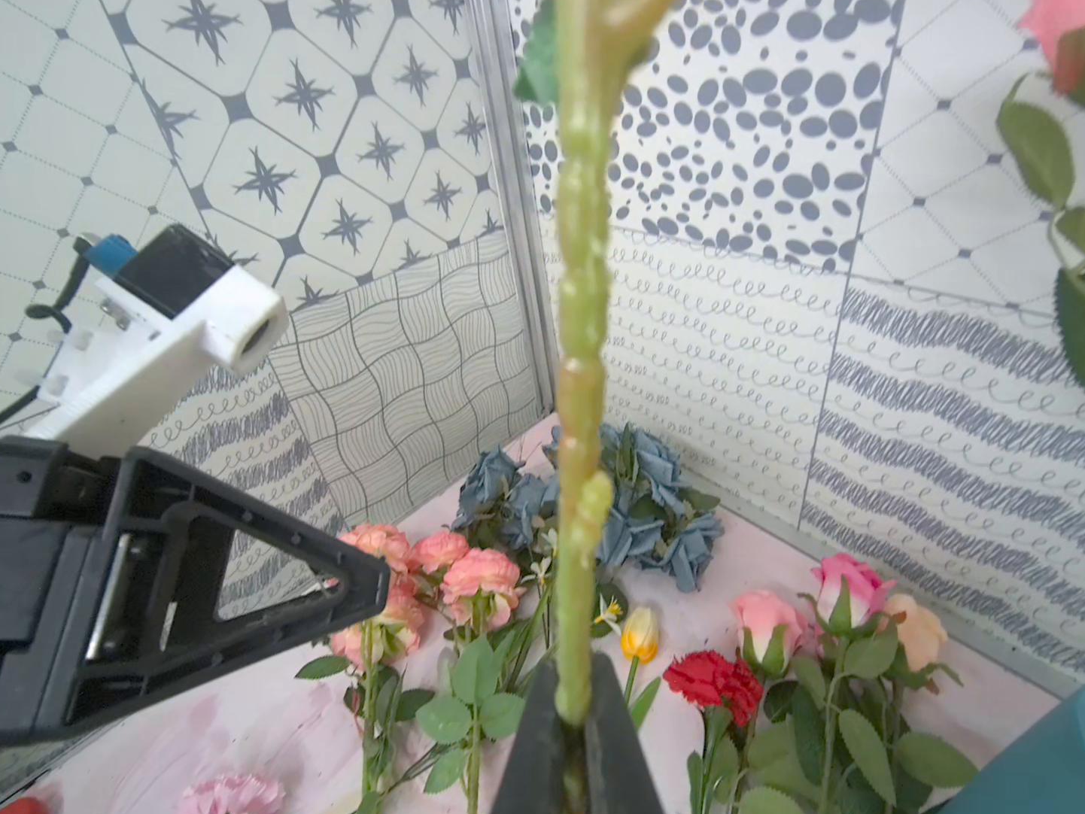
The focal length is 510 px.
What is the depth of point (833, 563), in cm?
40.1
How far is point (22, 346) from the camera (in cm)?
38.0
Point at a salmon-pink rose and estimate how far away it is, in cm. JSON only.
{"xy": [764, 613], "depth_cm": 41.0}
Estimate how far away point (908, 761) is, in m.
0.324
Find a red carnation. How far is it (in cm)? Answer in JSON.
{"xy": [715, 682], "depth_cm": 37.1}
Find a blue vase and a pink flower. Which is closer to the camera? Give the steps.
Blue vase: at (1046, 805), depth ≈ 19.7 cm
Pink flower: at (484, 575), depth ≈ 45.7 cm
Depths: 19.7 < 45.7
Closer to the camera: blue vase
